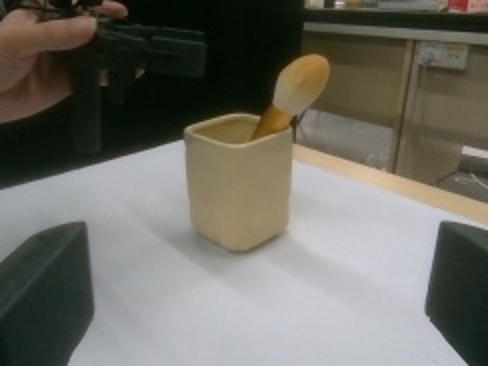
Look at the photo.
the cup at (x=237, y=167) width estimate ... 9.6cm
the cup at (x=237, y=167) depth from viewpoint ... 36.8cm
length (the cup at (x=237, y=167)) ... 14.0cm
